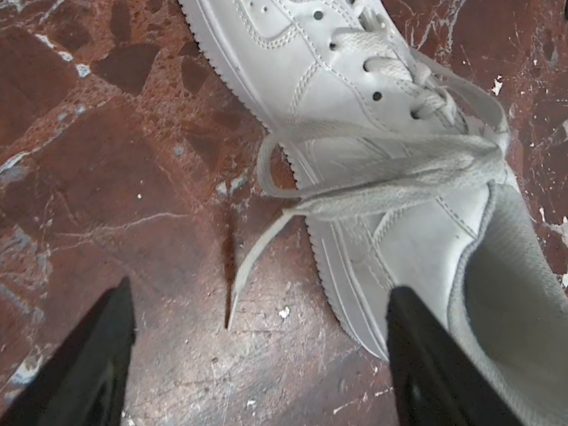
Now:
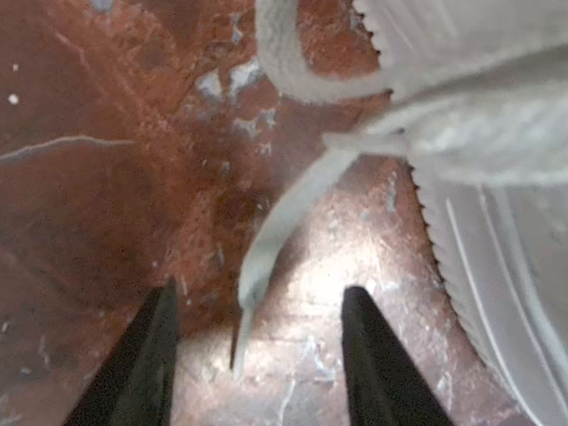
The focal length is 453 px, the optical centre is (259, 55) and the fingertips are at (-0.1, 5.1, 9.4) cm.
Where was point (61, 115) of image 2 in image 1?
[158, 203]
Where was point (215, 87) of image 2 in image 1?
[223, 189]
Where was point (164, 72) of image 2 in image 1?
[203, 183]
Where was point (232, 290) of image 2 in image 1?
[229, 286]
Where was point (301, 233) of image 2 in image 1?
[260, 257]
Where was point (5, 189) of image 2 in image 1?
[133, 239]
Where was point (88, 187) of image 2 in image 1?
[168, 237]
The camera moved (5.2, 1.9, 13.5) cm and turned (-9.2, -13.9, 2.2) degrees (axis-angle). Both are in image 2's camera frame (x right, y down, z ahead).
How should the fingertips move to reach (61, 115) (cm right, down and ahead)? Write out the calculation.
In image 1: (158, 203)
Lens distortion: small
With the camera's turn undone = (158, 203) rotated by (9.2, 13.9, -2.2) degrees = (275, 125)
Shift in x = 275 - 61 = 214 px
Pixels from centre = 275 - 259 = 16 px
Depth = (focal length * move right - pixels from centre * move ahead) / shift = (453 * 5.2 - 16 * 13.5) / 214 = (2355.6 - 216) / 214 = 2139.6 / 214 = 10.0 cm
Right of the camera = (x - centre x) * depth / focal length = (61 - 259) * 10.0 / 453 = -4.4 cm
Down from the camera = (y - centre y) * depth / focal length = (115 - 55) * 10.0 / 453 = 1.3 cm
Offset = (right, down, depth) - fingertips = (-4.4, 1.3, 10.0) - (-0.1, 5.1, 9.4) = (-4.3, -3.8, 0.6) cm
Between the fingers? no
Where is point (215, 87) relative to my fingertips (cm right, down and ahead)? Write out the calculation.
In image 1: (223, 189)
Lens distortion: small
With the camera's turn undone = (223, 189) rotated by (9.2, 13.9, -2.2) degrees = (337, 113)
Shift in x = 337 - 215 = 122 px
Pixels from centre = 337 - 259 = 78 px
Depth = (focal length * move right - pixels from centre * move ahead) / shift = (453 * 5.2 - 78 * 13.5) / 122 = (2355.6 - 1053) / 122 = 1302.6 / 122 = 10.7 cm
Right of the camera = (x - centre x) * depth / focal length = (215 - 259) * 10.7 / 453 = -1.0 cm
Down from the camera = (y - centre y) * depth / focal length = (87 - 55) * 10.7 / 453 = 0.8 cm
Offset = (right, down, depth) - fingertips = (-1.0, 0.8, 10.7) - (-0.1, 5.1, 9.4) = (-0.9, -4.3, 1.3) cm
Between the fingers? no
